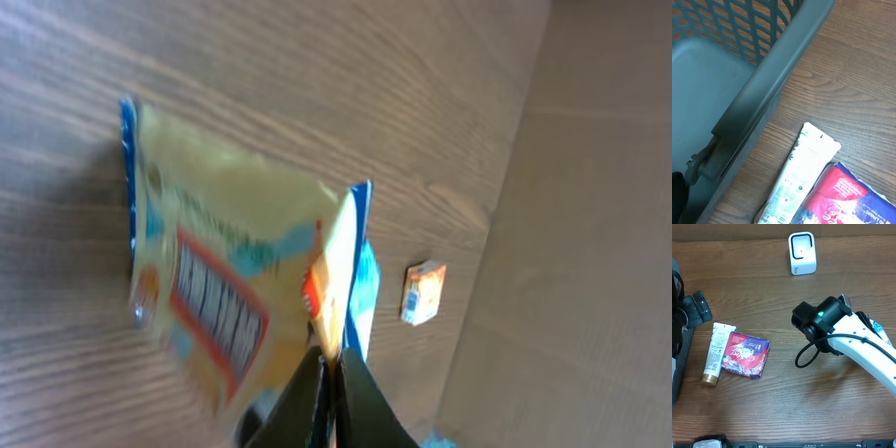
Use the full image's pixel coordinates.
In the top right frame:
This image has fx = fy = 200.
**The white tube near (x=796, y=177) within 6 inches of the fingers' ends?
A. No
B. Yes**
A.

